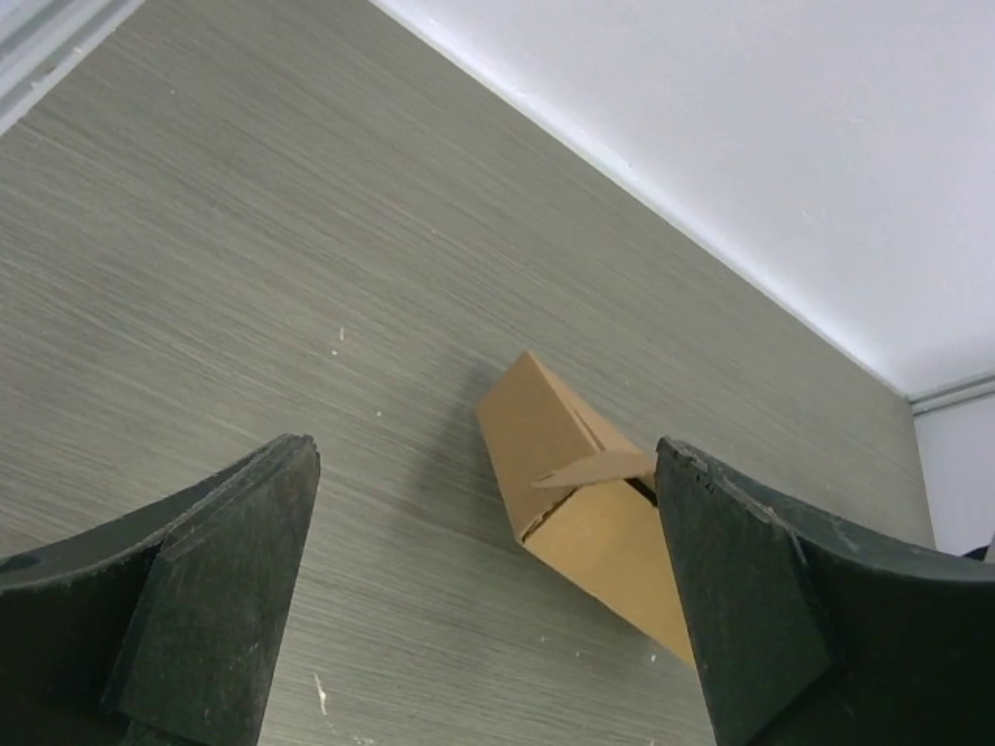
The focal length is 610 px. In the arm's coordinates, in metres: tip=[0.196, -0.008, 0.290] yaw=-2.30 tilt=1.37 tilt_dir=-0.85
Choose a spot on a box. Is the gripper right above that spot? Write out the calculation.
Box: pixel (576, 481)
Spot straight below the gripper: (242, 585)
Gap right in the image: about 0.111 m
Gap up in the image: about 0.035 m
Image right, in the arm's axes = (cos(yaw), sin(yaw)) = (cos(-2.30), sin(-2.30)) = (-0.666, -0.746)
Image up, in the arm's axes = (-sin(yaw), cos(yaw)) = (0.746, -0.666)
Move = gap right * image right + gap up * image up = 0.111 * (-0.666, -0.746) + 0.035 * (0.746, -0.666) = (-0.048, -0.106) m
New position = tip + move = (0.196, -0.008) + (-0.048, -0.106) = (0.148, -0.114) m
Length of the move = sqrt((-0.048)^2 + (-0.106)^2) = 0.116 m
Lined up (within 0.02 m)? 0.116 >= 0.02, so no
